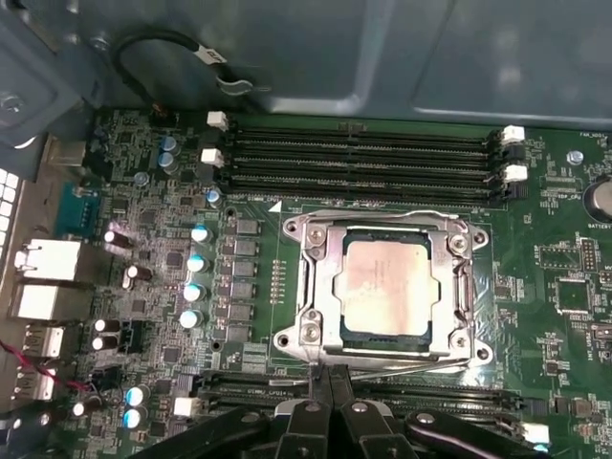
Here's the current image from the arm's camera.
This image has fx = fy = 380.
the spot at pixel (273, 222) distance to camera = 19.4 centimeters
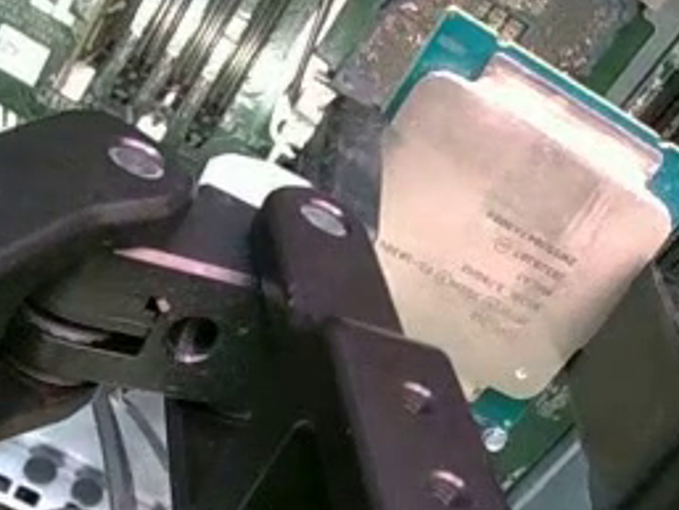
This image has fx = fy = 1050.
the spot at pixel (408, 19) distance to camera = 25.4 centimeters
